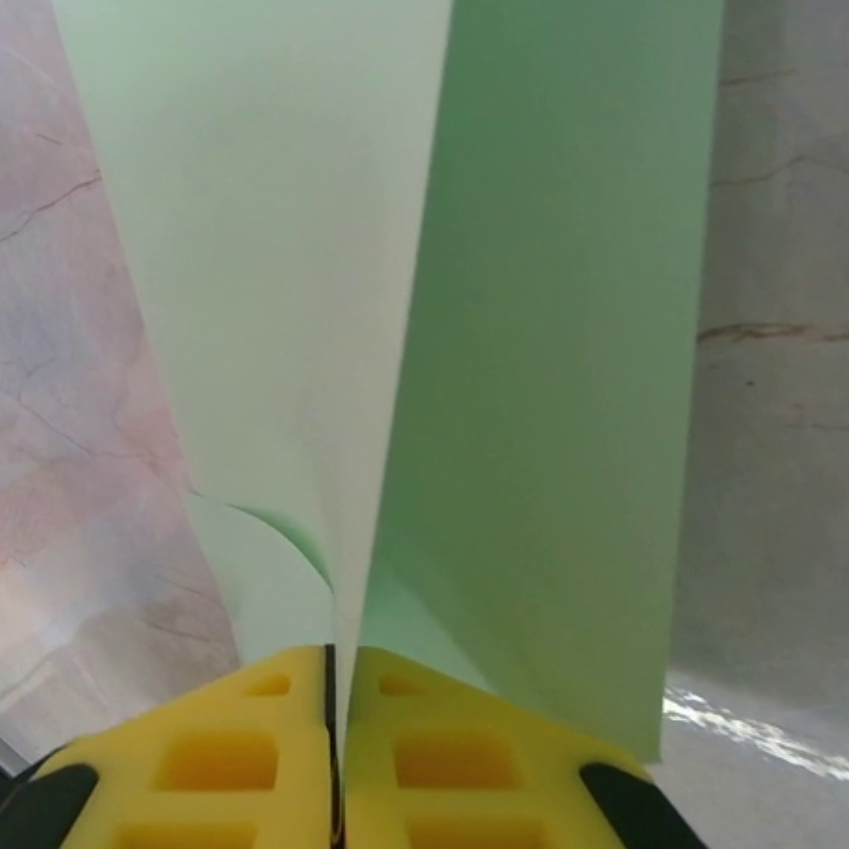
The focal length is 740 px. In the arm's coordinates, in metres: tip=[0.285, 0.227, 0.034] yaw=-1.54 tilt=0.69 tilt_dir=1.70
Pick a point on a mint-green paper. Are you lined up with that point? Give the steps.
Mint-green paper: at (303, 224)
Going straight down, the gripper lands at: (427, 593)
Error right in the picture ≈ -0.023 m
Error up in the picture ≈ 0.050 m
Picture right, in the arm's axes = (cos(yaw), sin(yaw)) = (cos(-1.54), sin(-1.54)) = (0.031, -1.000)
Picture up, in the arm's axes = (-sin(yaw), cos(yaw)) = (1.000, 0.031)
Move = error right · picture right + error up · picture up = -0.023 · (0.031, -1.000) + 0.050 · (1.000, 0.031) = (0.049, 0.025) m
Goal = tip + move = (0.285, 0.227) + (0.049, 0.025) = (0.334, 0.252) m
Distance to move = √(0.049² + 0.025²) = 0.055 m
Lined up (within 0.02 m)? 0.055 ≥ 0.02, so no
